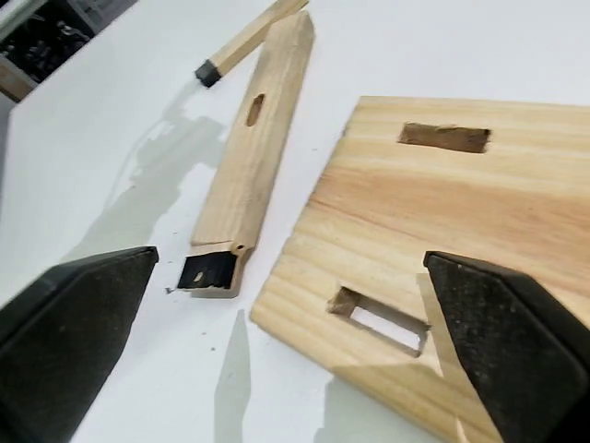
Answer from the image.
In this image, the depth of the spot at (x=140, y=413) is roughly 5.9 in.
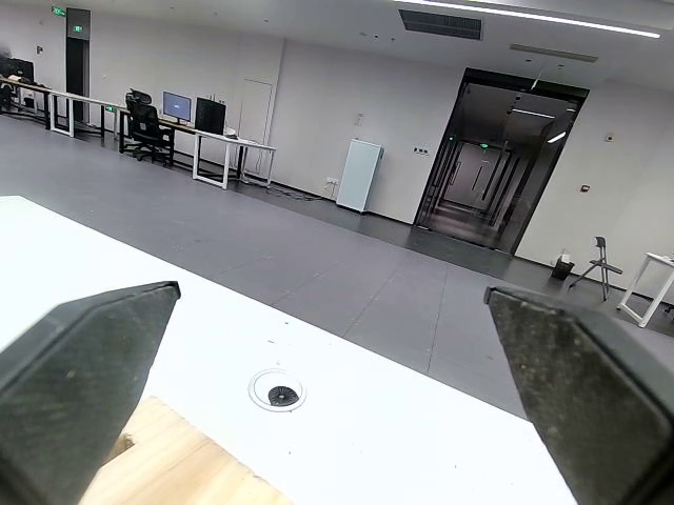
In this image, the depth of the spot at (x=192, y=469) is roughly 8.0 in.
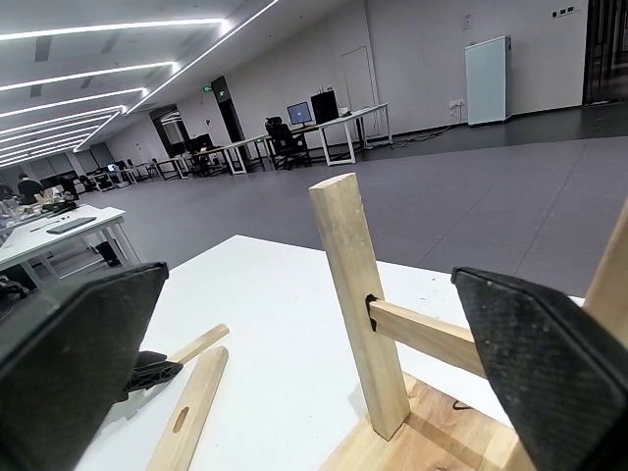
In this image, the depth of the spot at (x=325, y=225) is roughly 8.3 in.
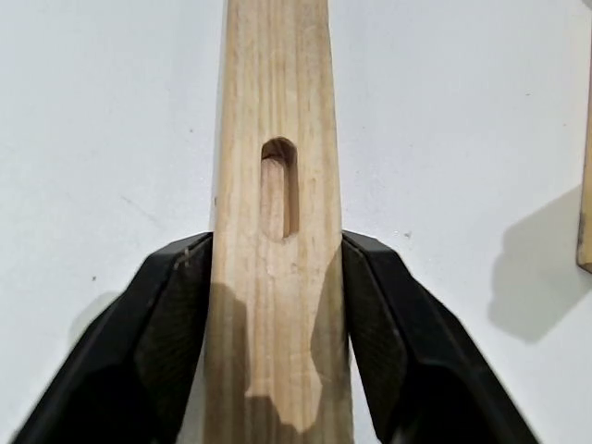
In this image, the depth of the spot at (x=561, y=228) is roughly 5.2 in.
